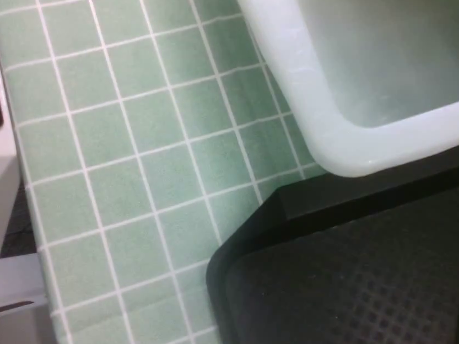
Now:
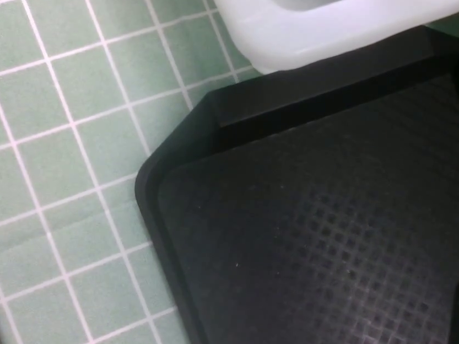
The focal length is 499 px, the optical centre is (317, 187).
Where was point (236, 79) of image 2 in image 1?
[302, 174]
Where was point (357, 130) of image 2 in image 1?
[415, 225]
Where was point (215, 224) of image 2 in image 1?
[277, 311]
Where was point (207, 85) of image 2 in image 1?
[275, 180]
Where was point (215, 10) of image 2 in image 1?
[286, 113]
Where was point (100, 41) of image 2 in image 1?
[184, 140]
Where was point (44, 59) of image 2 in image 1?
[134, 155]
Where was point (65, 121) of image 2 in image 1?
[149, 210]
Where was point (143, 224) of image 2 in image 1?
[210, 308]
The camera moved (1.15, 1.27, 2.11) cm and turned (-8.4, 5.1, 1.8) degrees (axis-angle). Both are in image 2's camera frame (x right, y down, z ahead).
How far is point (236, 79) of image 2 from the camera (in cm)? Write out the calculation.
Same point in image 1: (302, 174)
Lens distortion: small
Corrected for the turn = (302, 174) rotated by (8.4, -5.1, -1.8) degrees = (255, 101)
Disparity in y = 101 - 79 = 22 px
Pixels from centre = 101 - 187 = -86 px
Depth = (focal length × move down - pixels from centre × move ahead) / disparity = (499 × 1.27 - (-86) × 2.11) / 22 = (633.73 - (-181.46)) / 22 = 815.19 / 22 = 37.1 cm
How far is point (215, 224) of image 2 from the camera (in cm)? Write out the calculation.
Same point in image 1: (277, 311)
Lens distortion: small
Corrected for the turn = (277, 311) rotated by (8.4, -5.1, -1.8) degrees = (236, 238)
Disparity in x = 236 - 215 = 21 px
Pixels from centre = 236 - 317 = -81 px
Depth = (focal length × move right - pixels from centre × move ahead) / disparity = (499 × 1.15 - (-81) × 2.11) / 21 = (573.85 - (-170.91)) / 21 = 744.76 / 21 = 35.5 cm
